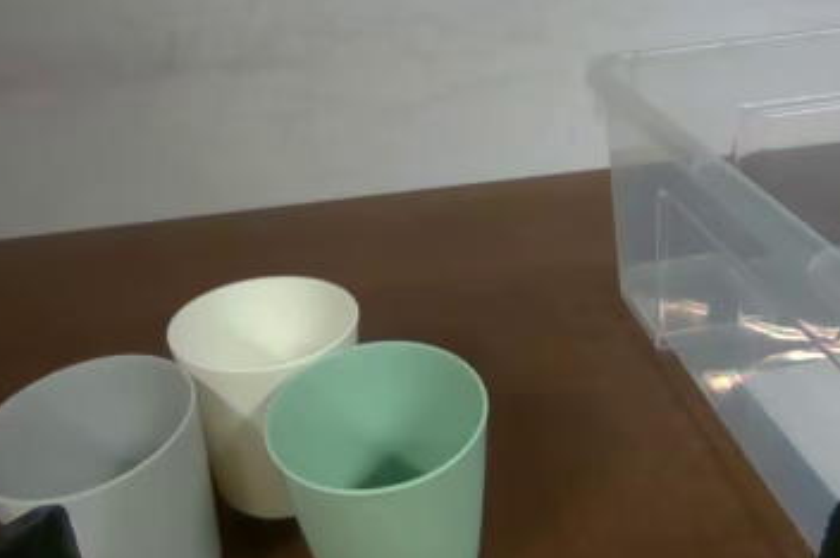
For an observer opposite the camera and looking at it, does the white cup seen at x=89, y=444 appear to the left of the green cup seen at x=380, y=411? No.
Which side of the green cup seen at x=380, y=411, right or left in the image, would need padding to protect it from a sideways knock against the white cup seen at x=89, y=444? Left.
